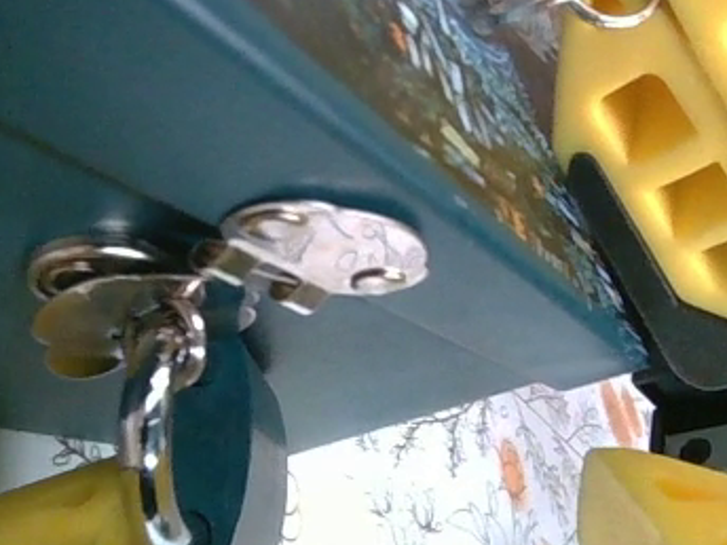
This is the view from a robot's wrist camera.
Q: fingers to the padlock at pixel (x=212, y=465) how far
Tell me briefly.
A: It measures 21 mm.
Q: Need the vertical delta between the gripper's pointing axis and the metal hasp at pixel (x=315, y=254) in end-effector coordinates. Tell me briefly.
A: Should be 38 mm up.
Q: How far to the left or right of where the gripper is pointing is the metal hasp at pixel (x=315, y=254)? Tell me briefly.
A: Around 6 mm left.
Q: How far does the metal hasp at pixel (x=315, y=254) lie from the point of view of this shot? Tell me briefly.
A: 67 mm from the camera.
